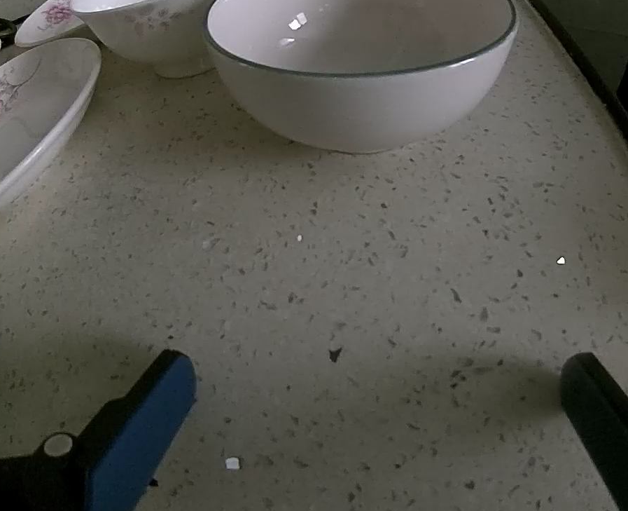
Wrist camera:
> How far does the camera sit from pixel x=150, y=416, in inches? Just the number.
3.4
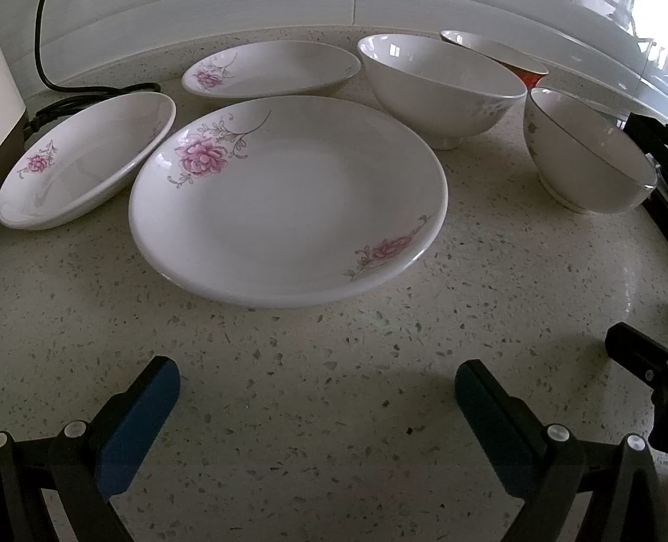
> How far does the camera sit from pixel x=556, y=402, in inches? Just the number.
4.2
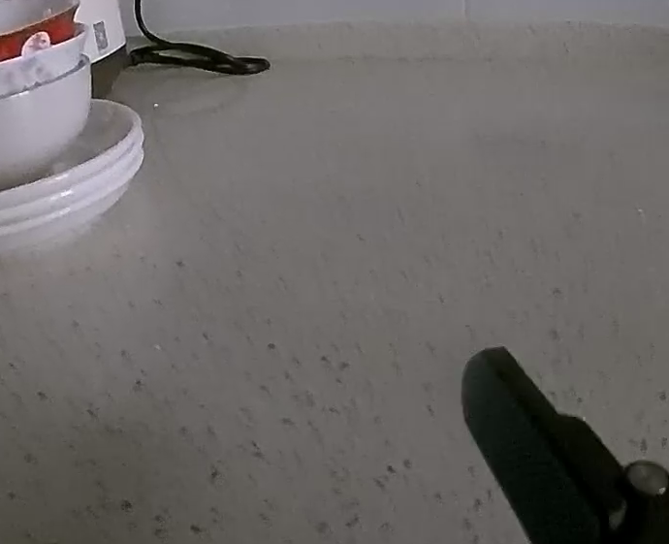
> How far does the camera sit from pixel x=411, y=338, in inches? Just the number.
7.9
